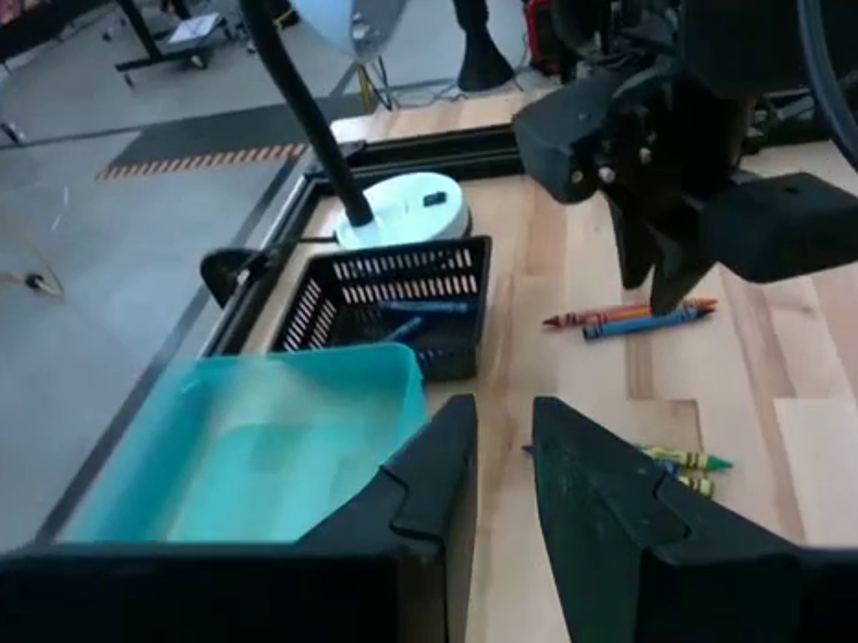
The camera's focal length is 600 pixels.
The blue crayon at column 590, row 333 is how far from the camera in m? Reply in plain English.
I'd estimate 0.426 m.
Which way must you shift to be aligned with the blue crayon at column 590, row 333: left or right? Reply in plain English.
That's right.
